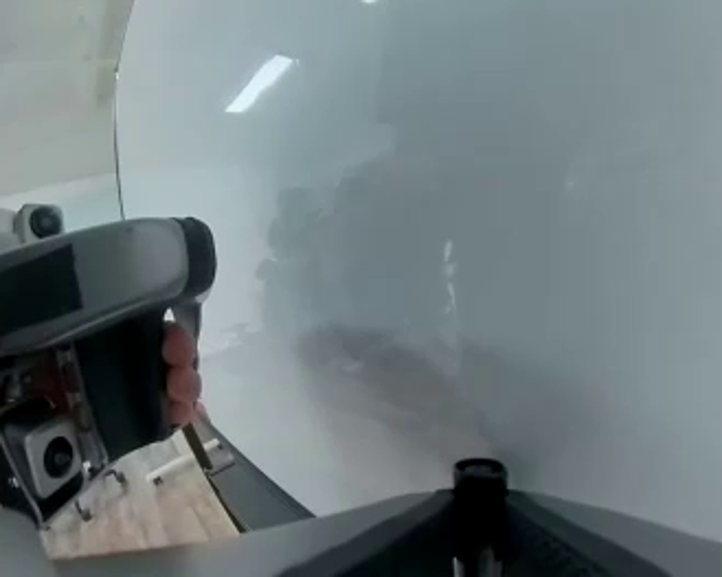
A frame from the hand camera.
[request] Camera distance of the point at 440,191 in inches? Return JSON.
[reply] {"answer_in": 4.0}
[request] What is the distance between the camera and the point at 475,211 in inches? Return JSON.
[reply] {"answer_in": 3.7}
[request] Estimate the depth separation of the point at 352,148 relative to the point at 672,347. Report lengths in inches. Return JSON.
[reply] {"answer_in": 3.0}
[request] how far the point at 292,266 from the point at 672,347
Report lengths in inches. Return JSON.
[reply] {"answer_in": 6.9}
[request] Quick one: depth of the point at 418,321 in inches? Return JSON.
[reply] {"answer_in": 4.8}
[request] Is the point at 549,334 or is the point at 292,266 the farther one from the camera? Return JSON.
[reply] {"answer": "point at 292,266"}
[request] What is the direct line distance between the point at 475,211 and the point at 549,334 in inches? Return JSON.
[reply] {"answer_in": 1.7}
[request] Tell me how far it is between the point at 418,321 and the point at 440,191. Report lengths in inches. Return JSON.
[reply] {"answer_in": 1.9}
